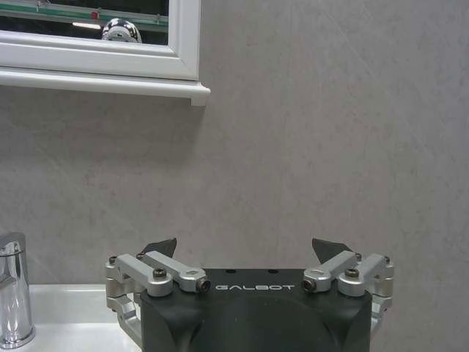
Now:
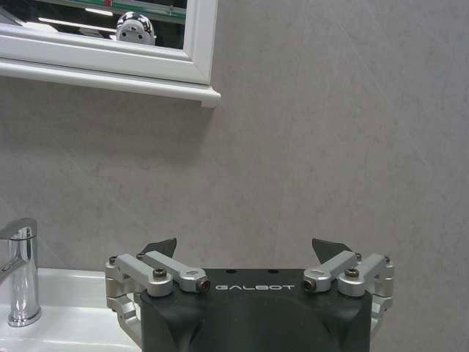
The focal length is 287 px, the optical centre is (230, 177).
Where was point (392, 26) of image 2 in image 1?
[382, 12]
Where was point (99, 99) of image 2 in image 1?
[84, 104]
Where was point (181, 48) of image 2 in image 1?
[166, 44]
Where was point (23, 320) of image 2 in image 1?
[16, 341]
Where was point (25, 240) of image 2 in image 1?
[13, 256]
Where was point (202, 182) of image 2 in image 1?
[197, 183]
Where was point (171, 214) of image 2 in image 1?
[167, 219]
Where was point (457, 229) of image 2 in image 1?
[463, 216]
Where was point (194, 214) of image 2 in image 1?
[191, 218]
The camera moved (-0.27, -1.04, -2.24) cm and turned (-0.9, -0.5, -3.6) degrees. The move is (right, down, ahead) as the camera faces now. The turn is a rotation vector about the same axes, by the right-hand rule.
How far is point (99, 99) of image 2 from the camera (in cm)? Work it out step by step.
Match in image 1: (84, 104)
Lens distortion: small
Corrected for the turn = (84, 104) rotated by (0.9, 0.5, 3.6) degrees = (92, 91)
Shift in y = 91 - 99 = -8 px, too small to triangulate
Depth by eye ≈ 55.4 cm
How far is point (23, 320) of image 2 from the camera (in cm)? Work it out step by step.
Match in image 1: (16, 341)
Lens distortion: small
Corrected for the turn = (16, 341) rotated by (0.9, 0.5, 3.6) degrees = (12, 321)
Shift in x = 12 - 23 = -11 px
Pixels from centre = 12 - 230 = -218 px
Depth = (focal length * move right - pixels from centre * move ahead) / shift = (287 * (-0.27) - (-218) * (-2.24)) / (-11) = (-77.49 - 488.32) / (-11) = -565.81 / (-11) = 51.4 cm
